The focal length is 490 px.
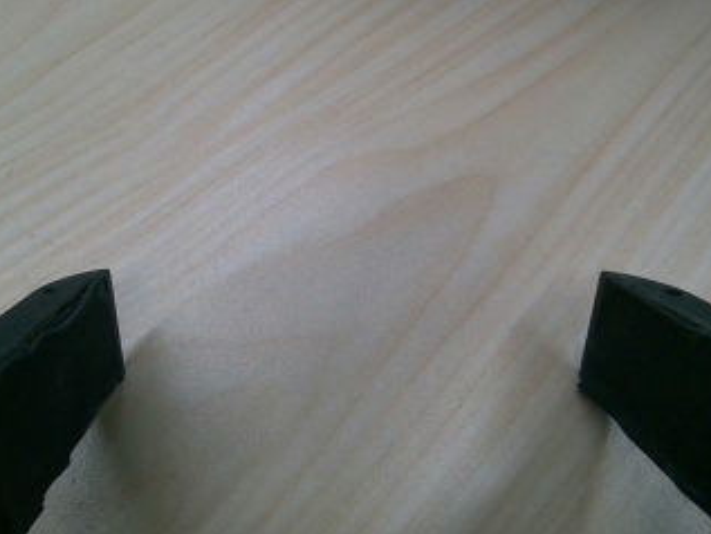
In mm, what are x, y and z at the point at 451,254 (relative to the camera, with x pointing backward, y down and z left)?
(-110, -3, -21)

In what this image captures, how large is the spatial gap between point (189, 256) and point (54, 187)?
0.039 meters

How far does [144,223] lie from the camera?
108 millimetres

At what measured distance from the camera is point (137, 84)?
12.6 centimetres

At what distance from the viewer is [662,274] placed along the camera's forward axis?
112mm

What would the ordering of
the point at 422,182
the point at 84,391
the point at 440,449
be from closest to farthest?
the point at 84,391
the point at 440,449
the point at 422,182

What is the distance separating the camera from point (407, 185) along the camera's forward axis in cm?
11.8

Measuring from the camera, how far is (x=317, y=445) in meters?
0.090

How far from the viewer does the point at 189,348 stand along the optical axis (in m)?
0.096

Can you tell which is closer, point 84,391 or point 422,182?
point 84,391

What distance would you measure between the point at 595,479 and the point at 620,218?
5.9cm

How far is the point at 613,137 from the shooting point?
0.424ft

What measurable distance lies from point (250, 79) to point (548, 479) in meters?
0.116

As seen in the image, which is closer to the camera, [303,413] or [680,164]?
[303,413]

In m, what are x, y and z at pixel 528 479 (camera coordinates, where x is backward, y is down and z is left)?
(-0.091, 0.038, -0.031)

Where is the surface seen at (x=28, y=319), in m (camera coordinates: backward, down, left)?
(-0.063, 0.007, 0.046)

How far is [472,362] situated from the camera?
0.327 ft

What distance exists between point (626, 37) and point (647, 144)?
0.040 metres

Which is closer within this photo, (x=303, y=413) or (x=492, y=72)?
(x=303, y=413)

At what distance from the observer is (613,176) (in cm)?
12.4

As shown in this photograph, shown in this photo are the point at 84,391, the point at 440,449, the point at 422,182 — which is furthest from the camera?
the point at 422,182

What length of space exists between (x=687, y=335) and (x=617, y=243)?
0.049 meters

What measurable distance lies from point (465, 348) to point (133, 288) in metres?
0.071
